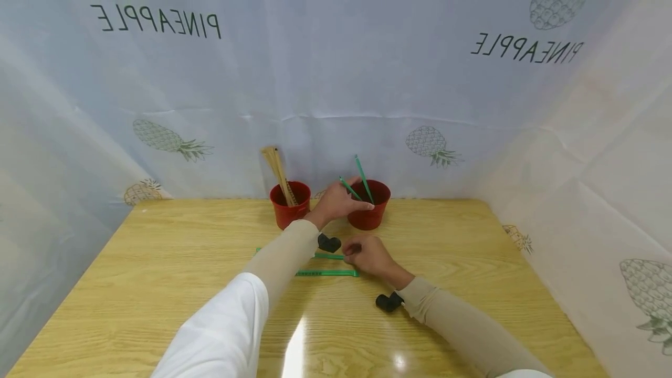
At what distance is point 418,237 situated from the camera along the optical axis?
0.628 metres

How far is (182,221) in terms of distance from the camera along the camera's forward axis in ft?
2.046

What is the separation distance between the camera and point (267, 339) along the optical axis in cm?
44.6

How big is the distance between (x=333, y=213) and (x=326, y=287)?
183 millimetres

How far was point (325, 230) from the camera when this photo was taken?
64.2 centimetres

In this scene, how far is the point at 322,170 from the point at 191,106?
319 mm

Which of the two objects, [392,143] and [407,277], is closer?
[407,277]

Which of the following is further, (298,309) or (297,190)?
(297,190)

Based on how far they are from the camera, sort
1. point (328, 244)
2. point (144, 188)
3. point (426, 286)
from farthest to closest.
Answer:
point (144, 188) → point (328, 244) → point (426, 286)

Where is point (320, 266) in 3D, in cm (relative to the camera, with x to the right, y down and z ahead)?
(-3.7, 19.9, 55.4)

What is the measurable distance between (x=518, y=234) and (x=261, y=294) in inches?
25.00

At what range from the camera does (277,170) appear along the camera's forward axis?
56.9 cm

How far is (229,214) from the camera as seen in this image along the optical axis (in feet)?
2.142

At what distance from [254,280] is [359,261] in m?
0.234

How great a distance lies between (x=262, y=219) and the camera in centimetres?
64.9

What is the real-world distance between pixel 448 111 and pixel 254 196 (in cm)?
55.0

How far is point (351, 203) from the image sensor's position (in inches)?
20.33

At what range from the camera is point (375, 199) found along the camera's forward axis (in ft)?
2.045

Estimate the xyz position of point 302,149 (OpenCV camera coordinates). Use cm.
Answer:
(-8.0, -10.5, 57.3)

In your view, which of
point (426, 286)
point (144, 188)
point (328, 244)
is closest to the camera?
point (426, 286)

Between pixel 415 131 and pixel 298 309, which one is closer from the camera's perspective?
pixel 298 309

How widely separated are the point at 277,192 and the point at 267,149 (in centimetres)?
11.5

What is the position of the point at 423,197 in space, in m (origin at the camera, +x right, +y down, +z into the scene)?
(0.266, 0.029, 0.740)
